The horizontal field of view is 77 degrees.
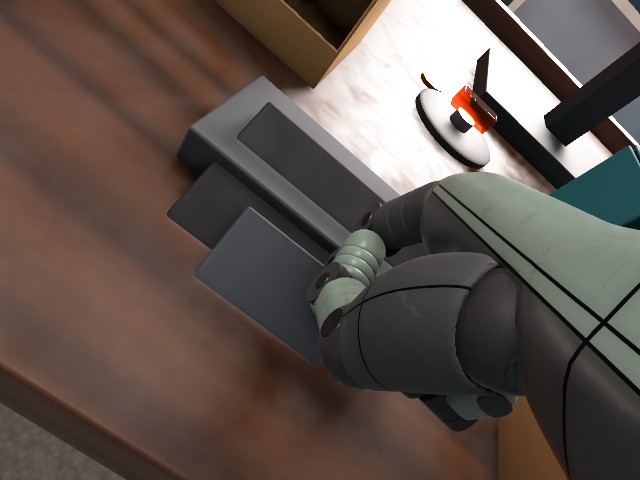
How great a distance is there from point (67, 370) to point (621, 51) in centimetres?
324.6

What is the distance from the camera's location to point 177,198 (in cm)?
21.6

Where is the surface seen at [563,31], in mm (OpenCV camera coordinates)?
(1506, -1290, 2500)

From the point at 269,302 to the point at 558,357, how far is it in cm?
15.7

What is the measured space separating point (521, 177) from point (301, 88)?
1.195 ft

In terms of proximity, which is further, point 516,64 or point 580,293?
point 516,64

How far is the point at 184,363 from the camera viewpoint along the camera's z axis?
0.174 metres

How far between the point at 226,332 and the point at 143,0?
24.7cm

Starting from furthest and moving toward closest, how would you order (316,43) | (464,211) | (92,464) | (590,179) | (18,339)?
1. (92,464)
2. (590,179)
3. (316,43)
4. (18,339)
5. (464,211)

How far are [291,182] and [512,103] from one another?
524 mm

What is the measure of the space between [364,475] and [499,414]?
8.9 cm

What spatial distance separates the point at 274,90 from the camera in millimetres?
276

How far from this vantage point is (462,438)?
0.244 m

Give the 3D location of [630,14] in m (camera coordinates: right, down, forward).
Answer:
(1.746, -1.268, 2.272)

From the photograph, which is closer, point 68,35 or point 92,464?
point 68,35

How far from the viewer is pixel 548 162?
0.602 metres

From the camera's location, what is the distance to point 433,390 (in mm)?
102

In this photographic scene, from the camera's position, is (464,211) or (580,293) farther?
(464,211)

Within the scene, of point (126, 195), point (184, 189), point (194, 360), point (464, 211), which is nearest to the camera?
point (464, 211)

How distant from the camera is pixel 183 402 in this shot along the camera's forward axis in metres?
0.166

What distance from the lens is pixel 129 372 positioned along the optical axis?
0.160 meters

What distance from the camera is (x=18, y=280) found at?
0.155 meters

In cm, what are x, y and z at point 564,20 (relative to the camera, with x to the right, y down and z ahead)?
(149.1, -133.9, 246.5)
